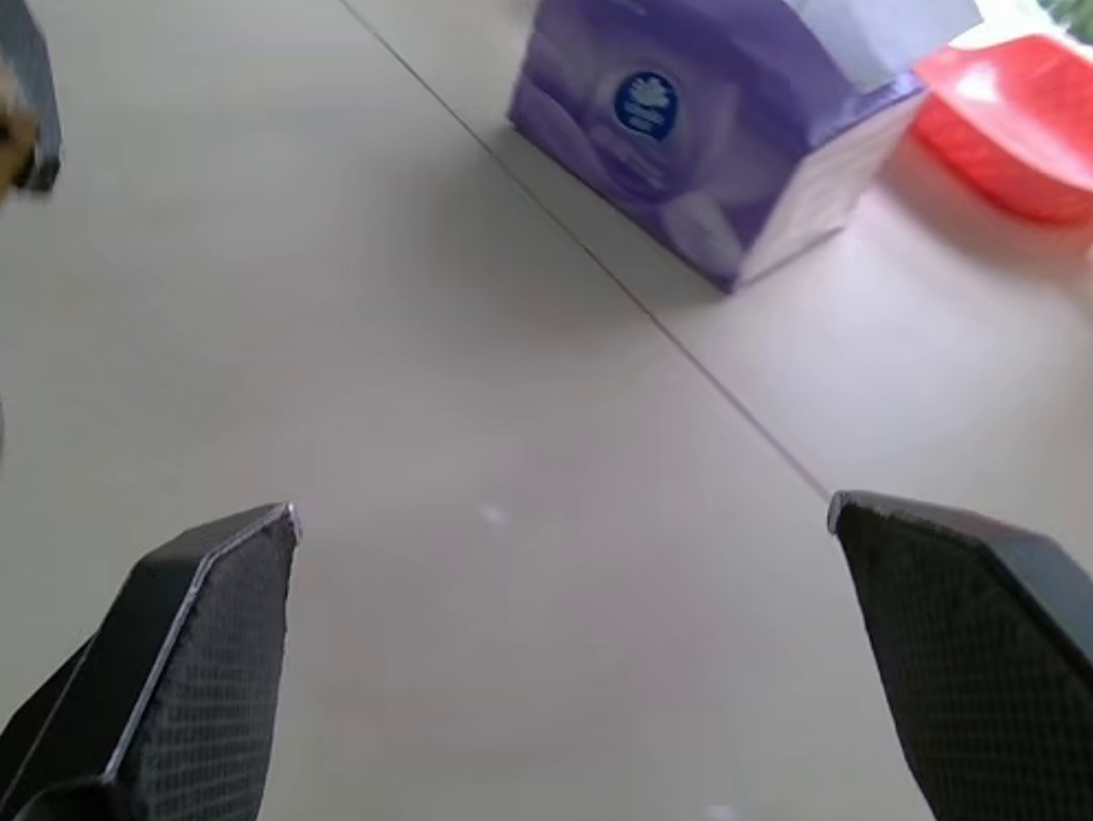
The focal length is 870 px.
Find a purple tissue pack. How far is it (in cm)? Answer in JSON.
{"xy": [677, 84], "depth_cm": 28.5}
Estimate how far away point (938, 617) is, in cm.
7.8
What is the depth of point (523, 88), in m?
0.329
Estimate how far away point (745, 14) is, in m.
0.276
